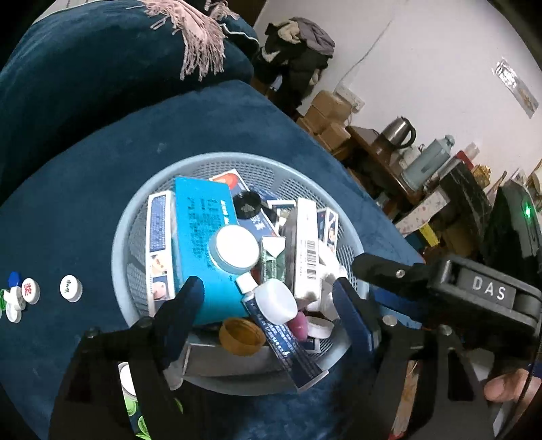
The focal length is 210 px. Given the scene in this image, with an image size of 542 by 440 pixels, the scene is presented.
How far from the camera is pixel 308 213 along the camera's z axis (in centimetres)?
19.9

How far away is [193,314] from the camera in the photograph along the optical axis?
9.8 cm

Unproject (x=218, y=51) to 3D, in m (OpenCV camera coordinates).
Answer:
(-0.134, -0.461, 0.394)

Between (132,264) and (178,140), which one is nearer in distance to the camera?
(132,264)

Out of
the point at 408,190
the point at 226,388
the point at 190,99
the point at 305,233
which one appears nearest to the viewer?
the point at 226,388

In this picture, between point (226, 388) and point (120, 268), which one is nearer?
point (226, 388)

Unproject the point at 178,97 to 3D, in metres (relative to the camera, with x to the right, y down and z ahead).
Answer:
(-0.228, -0.322, 0.413)

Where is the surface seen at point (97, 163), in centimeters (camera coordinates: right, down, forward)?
(-28.8, -10.5, 24.9)

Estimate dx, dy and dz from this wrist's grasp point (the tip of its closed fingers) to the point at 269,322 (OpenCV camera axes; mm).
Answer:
(0, 32, 4)

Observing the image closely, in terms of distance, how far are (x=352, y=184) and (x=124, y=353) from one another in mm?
504

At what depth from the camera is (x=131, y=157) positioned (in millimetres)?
283

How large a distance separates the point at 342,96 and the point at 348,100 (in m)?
0.054

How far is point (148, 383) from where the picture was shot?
1.62 inches

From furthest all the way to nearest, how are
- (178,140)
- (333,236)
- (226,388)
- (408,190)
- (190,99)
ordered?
(408,190) > (190,99) > (178,140) > (333,236) > (226,388)

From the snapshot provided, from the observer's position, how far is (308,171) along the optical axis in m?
0.424

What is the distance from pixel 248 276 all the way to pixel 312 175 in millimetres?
324

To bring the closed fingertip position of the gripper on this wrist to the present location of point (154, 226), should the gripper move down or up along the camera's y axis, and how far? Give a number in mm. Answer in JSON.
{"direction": "up", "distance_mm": 35}

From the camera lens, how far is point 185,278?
5.30 inches

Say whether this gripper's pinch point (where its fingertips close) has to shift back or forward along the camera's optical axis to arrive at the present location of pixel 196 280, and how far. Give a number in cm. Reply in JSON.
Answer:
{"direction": "back", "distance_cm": 2.4}

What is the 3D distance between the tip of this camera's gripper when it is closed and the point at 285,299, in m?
0.019

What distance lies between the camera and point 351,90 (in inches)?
49.72

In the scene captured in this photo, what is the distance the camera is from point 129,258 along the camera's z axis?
0.147 m

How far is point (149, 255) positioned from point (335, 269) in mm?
167

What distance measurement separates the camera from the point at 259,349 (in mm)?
119

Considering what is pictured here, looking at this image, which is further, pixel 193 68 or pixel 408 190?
pixel 408 190

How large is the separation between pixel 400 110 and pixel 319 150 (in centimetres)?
115.6

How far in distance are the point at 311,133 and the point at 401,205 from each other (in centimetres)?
80.6
